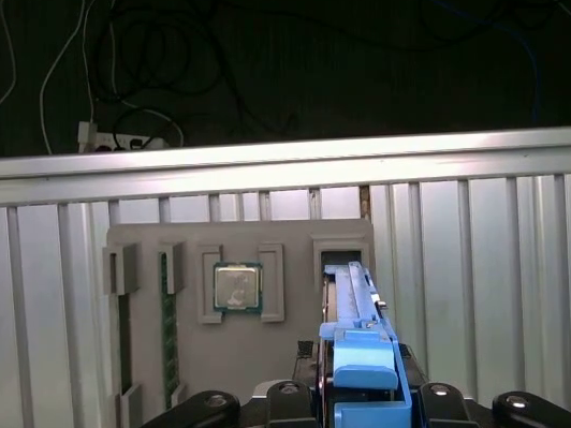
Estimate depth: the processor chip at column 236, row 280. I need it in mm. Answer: Estimated at 316 millimeters.
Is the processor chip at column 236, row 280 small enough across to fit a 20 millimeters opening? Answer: Nope
